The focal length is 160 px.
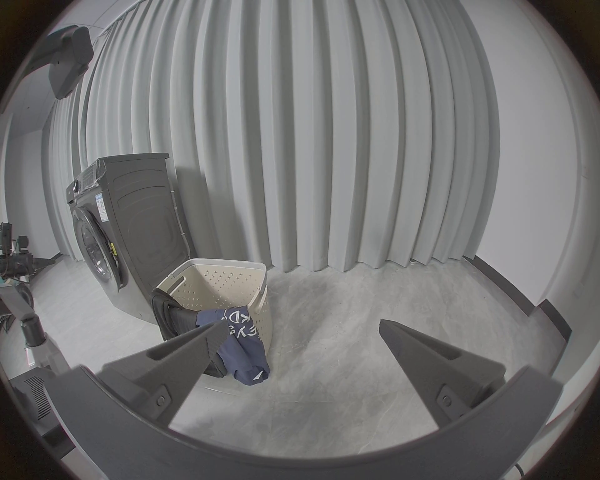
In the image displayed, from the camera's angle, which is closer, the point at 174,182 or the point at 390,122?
the point at 390,122

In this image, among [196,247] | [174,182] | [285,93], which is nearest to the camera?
[285,93]

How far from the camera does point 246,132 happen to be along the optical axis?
2.391 feet

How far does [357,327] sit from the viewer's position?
0.684 meters

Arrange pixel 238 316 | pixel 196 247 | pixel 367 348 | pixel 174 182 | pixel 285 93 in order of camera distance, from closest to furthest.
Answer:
pixel 238 316
pixel 367 348
pixel 285 93
pixel 174 182
pixel 196 247

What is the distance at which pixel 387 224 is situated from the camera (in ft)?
3.024

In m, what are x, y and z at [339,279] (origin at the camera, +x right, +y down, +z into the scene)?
(0.250, 0.253, 1.025)

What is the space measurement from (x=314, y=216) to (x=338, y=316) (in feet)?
1.801

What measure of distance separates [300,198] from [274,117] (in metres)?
0.461

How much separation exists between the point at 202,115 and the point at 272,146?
0.454m

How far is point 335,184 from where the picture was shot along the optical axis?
35.01 inches

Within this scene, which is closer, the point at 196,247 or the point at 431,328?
the point at 431,328

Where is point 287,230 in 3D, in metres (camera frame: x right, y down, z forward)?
(-0.081, -0.060, 0.976)

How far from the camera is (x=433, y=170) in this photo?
2.600 ft

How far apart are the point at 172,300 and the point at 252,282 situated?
0.994 ft

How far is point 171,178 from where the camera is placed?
2.602 feet

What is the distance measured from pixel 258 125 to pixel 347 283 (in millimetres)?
1059

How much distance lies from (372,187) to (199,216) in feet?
3.650

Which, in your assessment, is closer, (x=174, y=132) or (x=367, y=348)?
(x=367, y=348)

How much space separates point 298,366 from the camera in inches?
20.89

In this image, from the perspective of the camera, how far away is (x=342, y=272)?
1081 mm

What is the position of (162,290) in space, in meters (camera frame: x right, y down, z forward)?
(-0.488, 0.178, 0.456)

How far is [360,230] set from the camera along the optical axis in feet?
3.390
